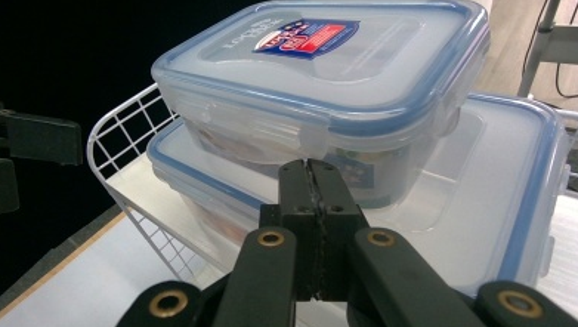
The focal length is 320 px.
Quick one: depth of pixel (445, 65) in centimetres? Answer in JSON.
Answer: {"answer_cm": 10.6}
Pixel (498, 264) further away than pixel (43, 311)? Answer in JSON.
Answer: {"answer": false}
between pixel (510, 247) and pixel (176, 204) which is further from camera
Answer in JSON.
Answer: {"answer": "pixel (176, 204)"}
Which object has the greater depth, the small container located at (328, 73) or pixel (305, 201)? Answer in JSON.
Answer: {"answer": "small container located at (328, 73)"}
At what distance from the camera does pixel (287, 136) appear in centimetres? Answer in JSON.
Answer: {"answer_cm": 11.6}
